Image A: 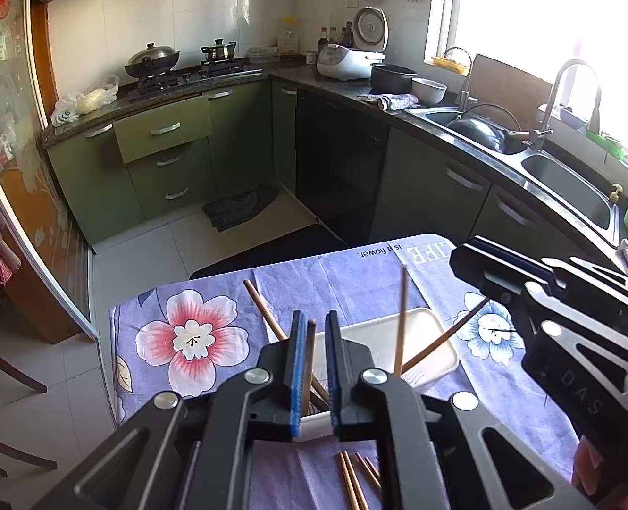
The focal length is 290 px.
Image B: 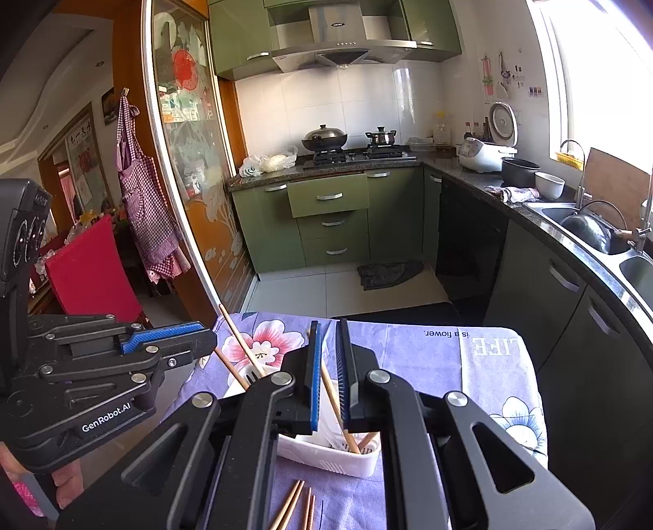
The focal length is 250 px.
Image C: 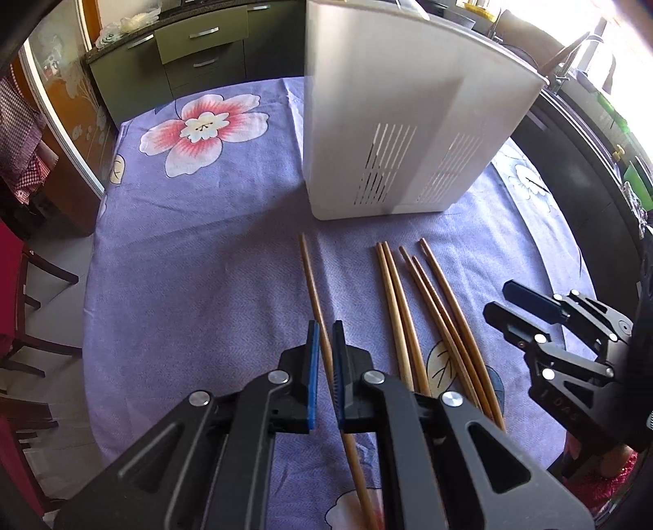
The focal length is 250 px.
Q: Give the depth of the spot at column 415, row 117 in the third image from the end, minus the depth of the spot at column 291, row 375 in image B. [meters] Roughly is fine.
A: 0.77 m.
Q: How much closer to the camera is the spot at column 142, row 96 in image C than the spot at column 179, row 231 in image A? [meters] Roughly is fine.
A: 0.73 m.
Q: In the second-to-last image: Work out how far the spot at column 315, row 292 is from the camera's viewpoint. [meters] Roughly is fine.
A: 1.78 m.
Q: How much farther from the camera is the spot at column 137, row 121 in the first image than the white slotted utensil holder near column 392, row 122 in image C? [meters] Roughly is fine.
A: 0.95 m.
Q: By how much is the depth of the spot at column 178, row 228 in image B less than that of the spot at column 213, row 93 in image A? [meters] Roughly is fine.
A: 0.20 m.
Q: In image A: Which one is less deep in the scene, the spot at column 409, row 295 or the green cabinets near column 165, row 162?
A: The spot at column 409, row 295.
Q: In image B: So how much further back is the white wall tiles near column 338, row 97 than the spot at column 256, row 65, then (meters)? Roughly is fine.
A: 0.39 m.
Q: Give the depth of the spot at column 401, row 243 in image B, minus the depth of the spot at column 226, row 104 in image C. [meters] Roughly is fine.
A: 1.50 m.
